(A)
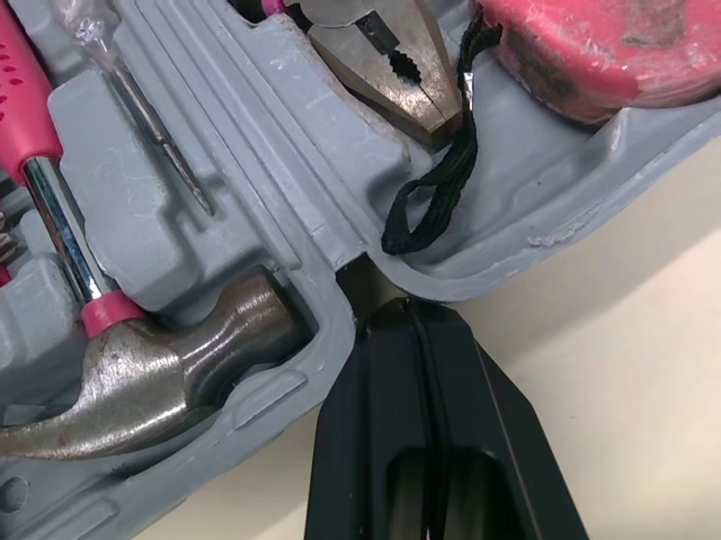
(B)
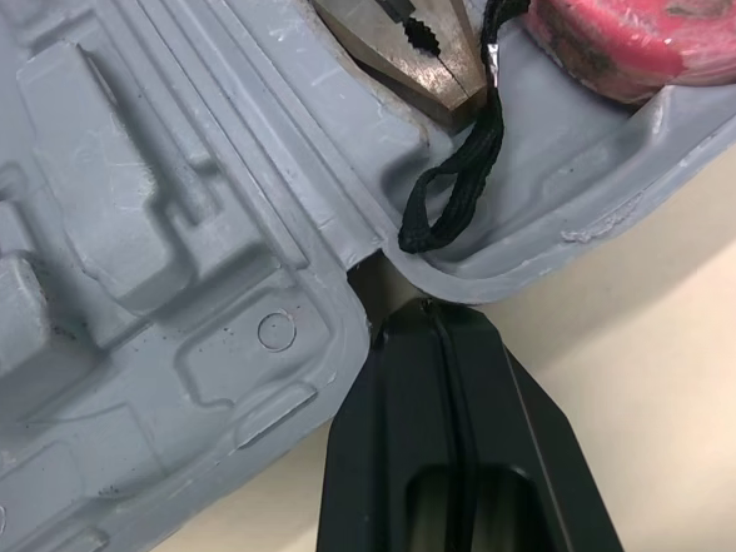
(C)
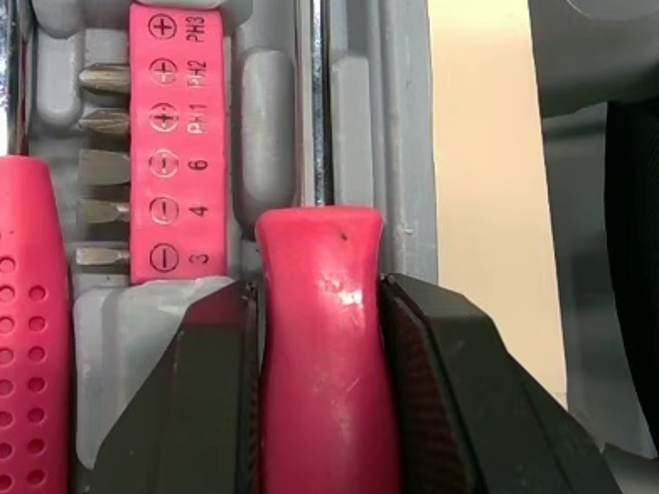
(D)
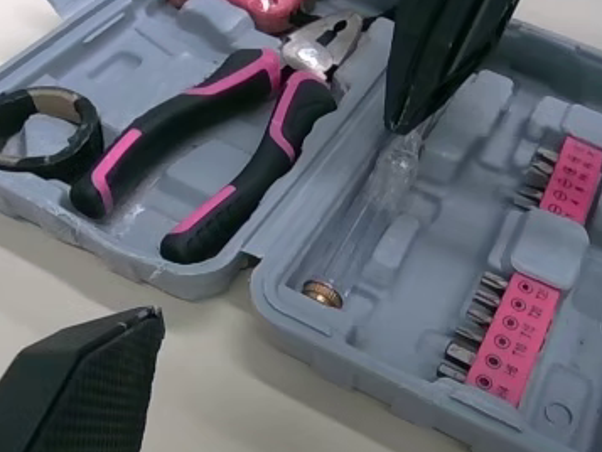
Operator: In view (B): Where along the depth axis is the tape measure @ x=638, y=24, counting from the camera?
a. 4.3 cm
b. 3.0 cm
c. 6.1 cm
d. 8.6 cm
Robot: d.
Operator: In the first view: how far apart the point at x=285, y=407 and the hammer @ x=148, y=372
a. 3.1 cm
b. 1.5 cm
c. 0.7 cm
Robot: a.
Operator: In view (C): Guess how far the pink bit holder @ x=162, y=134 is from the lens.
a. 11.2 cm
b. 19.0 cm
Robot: a.
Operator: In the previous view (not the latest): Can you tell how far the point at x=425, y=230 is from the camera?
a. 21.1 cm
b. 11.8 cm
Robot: b.
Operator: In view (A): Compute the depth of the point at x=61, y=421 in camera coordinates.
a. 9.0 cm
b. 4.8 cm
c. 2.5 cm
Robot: a.
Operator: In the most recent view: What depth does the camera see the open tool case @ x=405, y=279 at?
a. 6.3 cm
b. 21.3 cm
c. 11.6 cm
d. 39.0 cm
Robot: b.
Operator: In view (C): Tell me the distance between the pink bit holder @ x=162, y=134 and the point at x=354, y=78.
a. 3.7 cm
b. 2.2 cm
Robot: a.
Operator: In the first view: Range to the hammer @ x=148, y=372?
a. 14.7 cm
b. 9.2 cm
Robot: b.
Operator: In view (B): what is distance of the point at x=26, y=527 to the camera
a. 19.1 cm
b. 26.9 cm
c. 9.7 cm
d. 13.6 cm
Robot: c.
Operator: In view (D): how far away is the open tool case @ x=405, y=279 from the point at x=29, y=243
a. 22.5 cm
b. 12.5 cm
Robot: b.
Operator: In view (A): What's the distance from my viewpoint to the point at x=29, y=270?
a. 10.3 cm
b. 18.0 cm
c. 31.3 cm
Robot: a.
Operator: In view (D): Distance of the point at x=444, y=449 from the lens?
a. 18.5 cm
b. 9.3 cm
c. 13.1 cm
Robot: a.
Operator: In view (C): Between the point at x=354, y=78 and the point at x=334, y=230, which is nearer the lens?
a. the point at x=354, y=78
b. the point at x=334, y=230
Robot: b.
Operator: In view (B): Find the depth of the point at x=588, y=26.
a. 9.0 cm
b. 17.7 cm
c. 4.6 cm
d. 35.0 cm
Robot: a.
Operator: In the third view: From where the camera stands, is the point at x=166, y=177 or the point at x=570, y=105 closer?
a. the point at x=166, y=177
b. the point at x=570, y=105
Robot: a.
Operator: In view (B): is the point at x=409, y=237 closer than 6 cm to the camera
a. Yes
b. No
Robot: b.
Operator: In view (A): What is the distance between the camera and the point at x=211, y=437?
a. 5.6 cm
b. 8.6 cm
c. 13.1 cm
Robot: b.
